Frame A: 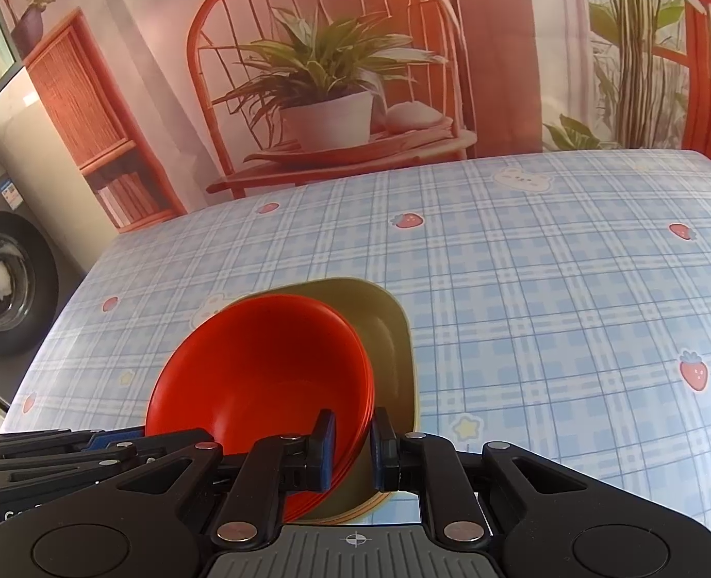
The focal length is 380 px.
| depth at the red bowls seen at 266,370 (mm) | 202 |
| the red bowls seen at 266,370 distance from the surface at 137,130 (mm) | 609 |
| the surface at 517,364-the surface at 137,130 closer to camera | surface at 517,364 |
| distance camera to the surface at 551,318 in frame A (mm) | 245 |
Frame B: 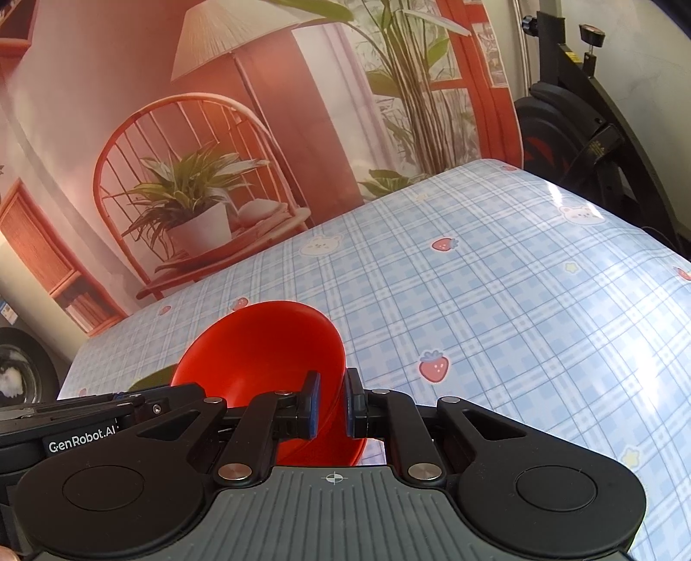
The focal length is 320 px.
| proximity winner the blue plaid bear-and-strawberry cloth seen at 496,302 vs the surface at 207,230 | blue plaid bear-and-strawberry cloth seen at 496,302 |
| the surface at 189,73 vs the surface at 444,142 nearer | surface at 189,73 |
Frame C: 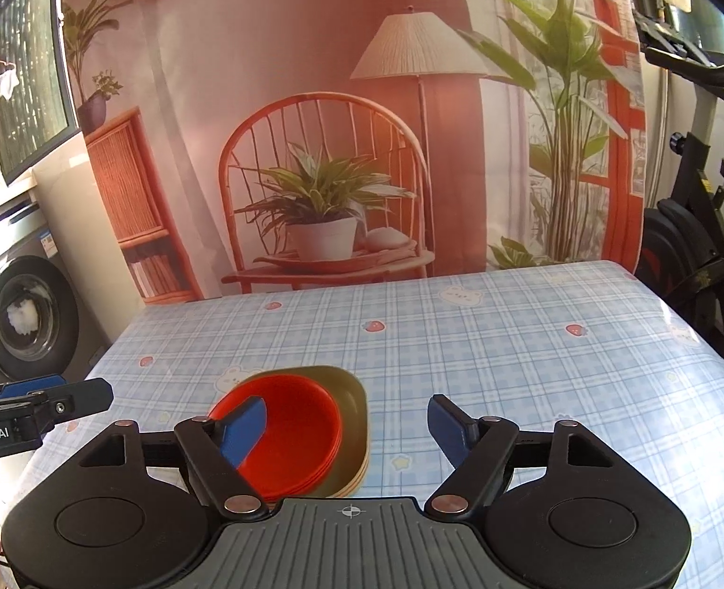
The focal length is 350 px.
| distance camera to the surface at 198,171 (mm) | 642 |
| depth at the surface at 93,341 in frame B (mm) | 567 |
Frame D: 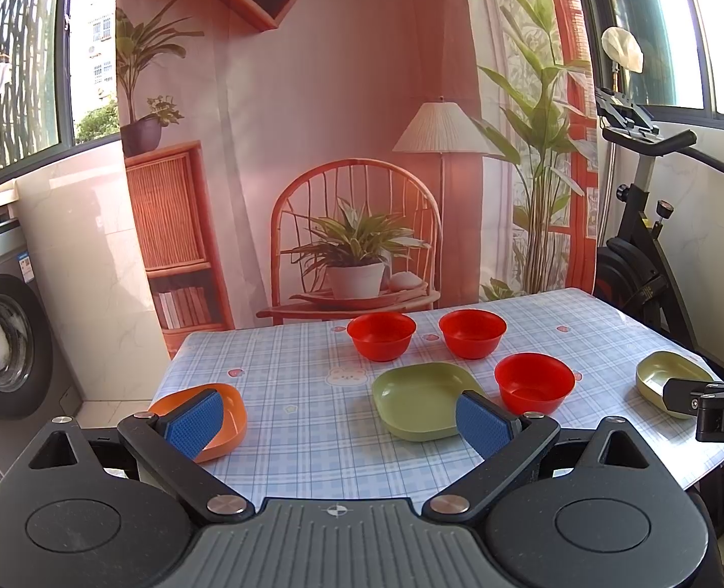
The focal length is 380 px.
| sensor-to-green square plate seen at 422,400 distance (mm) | 462 |
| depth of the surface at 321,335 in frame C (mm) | 480 |
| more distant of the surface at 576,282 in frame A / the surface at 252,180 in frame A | surface at 252,180 in frame A |
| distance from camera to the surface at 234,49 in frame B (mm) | 417 |
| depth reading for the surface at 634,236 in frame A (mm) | 277 |
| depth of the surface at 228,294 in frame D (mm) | 805 |
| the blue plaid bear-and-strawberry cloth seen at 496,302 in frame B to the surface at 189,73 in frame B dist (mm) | 601 |
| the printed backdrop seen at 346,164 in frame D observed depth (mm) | 734 |
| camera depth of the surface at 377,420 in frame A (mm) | 116 |
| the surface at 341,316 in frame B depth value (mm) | 342 |
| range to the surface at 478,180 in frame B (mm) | 433 |
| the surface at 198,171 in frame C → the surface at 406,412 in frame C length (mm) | 615 |
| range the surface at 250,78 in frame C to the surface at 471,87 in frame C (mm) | 404 |
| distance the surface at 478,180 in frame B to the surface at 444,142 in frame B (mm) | 224 |
